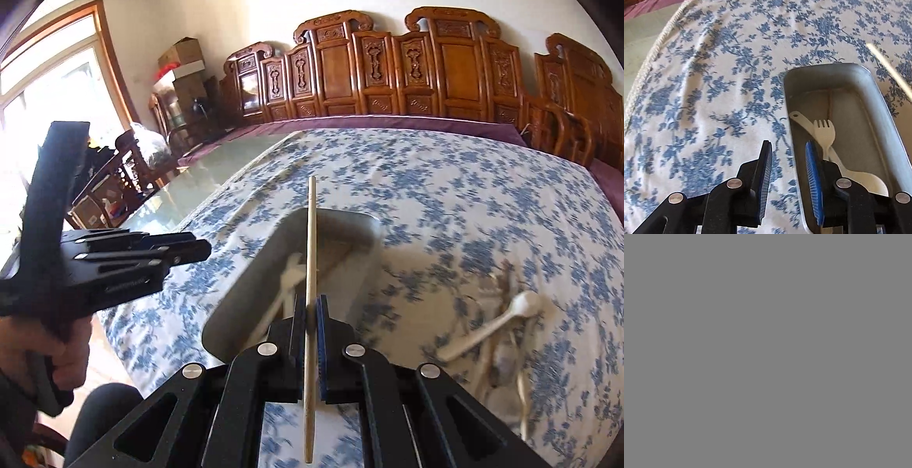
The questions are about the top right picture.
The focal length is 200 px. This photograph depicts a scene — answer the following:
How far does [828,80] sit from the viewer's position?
0.269m

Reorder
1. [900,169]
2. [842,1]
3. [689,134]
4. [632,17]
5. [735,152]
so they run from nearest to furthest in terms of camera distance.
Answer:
1. [900,169]
2. [735,152]
3. [689,134]
4. [842,1]
5. [632,17]

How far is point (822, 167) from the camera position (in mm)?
94

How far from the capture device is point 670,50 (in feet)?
1.309

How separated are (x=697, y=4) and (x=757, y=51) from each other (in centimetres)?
35.9

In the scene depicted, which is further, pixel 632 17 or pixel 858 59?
pixel 632 17

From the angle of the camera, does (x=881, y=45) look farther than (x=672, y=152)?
Yes

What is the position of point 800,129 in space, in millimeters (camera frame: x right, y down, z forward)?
(41, 16, 247)

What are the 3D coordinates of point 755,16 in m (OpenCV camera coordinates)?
(-0.037, -0.247, 0.436)

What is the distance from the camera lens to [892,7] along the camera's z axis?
43.5 centimetres

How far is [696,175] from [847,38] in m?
0.373

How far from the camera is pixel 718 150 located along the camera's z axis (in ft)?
0.842

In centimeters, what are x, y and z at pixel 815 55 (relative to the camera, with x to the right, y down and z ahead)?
(8.5, -11.2, 33.6)

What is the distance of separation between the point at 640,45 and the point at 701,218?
0.558 meters

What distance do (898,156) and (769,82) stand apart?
219mm

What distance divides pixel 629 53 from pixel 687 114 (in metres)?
0.346

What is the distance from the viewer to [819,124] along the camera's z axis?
0.231 m

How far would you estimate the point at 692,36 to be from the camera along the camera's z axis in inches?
16.54

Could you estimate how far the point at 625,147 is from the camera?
27.1 centimetres

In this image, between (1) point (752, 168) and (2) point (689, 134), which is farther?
(2) point (689, 134)

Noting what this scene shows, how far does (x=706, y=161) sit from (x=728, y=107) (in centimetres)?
8.8

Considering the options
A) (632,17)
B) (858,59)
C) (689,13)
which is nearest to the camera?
(858,59)

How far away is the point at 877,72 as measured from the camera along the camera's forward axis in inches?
11.81
